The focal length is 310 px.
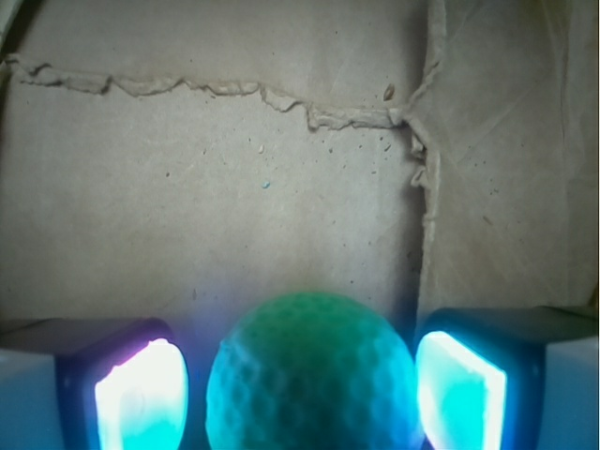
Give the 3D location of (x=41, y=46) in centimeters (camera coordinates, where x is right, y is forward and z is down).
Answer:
(-5.8, 6.7, -4.4)

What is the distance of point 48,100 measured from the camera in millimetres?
66

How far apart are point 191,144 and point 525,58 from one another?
0.095 meters

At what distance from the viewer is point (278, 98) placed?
75mm

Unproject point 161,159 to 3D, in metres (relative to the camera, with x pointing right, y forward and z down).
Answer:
(-0.028, 0.070, -0.016)

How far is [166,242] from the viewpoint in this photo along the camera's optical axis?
0.069 meters

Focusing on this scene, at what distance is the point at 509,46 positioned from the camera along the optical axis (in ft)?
0.259

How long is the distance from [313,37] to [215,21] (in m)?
0.025

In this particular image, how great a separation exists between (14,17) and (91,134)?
38mm

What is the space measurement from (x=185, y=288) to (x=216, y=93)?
1.82 inches

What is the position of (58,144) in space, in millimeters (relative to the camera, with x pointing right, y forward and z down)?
(-51, 66, -19)

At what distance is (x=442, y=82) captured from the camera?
0.075 m

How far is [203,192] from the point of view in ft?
0.233

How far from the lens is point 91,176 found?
67 mm

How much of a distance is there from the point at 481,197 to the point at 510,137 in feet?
0.066

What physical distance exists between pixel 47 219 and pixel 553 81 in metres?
0.139

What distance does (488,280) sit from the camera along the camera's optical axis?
0.077m

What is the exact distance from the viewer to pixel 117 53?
7.0 centimetres
